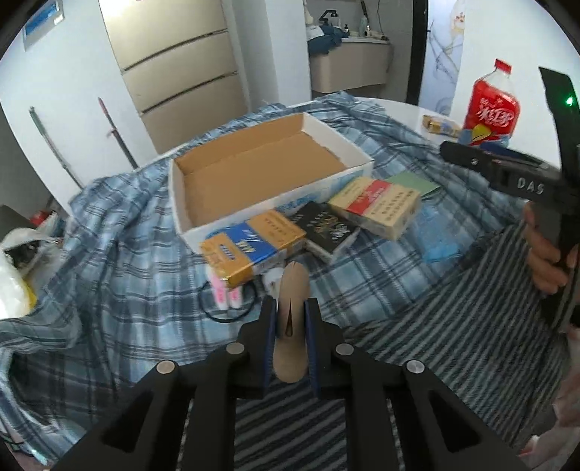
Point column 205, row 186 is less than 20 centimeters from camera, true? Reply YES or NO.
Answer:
NO
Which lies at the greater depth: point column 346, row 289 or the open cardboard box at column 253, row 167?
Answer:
the open cardboard box at column 253, row 167
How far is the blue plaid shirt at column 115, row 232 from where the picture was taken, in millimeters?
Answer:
262 millimeters
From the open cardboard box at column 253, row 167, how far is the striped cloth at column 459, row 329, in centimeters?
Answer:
32.9 centimeters
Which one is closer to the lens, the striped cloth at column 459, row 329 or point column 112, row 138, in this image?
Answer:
the striped cloth at column 459, row 329
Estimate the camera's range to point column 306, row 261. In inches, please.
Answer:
9.1 inches
